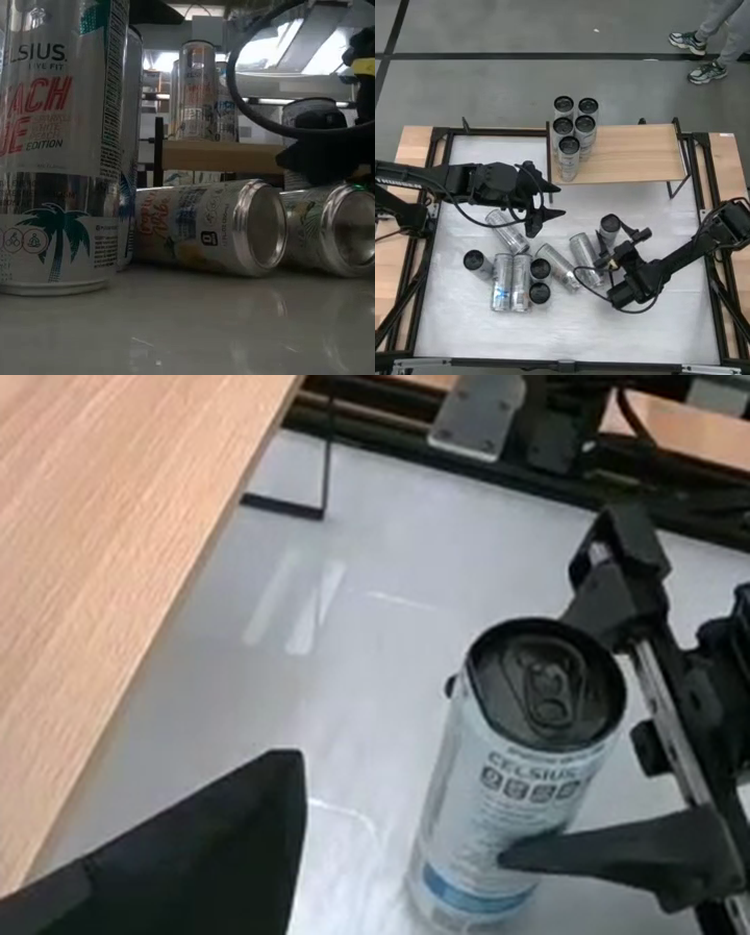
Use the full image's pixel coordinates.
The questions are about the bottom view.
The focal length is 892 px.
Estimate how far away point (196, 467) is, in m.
0.343
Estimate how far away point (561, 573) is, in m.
0.567
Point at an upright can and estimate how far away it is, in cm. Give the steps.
Location: (509, 783)
Opposite edges: (440, 744), (576, 815)
Span in pixels = √((576 - 440)² + (815 - 744)²) = 153 px
Real span ≈ 5.4 cm
Distance = focal length · real span / span in pixels = 892 · 5.4 / 153 = 31.5 cm
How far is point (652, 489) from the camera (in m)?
0.626
